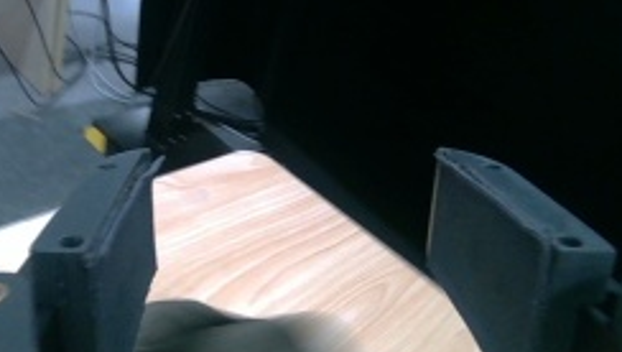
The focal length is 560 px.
| camera-to-point at (353,26) distance (m) | 1.25 |
| camera-to-point at (82,335) distance (m) | 0.07 |
| camera-to-point at (279,187) distance (m) | 0.49 |
| camera-to-point at (44,98) distance (m) | 1.48 |
| camera-to-point at (172,6) distance (m) | 1.32 |
| camera-to-point at (506,340) distance (m) | 0.09 |
| the point at (82,335) distance from the point at (172,6) (m) | 1.36 |
| the point at (210,141) camera range (m) | 1.61 |
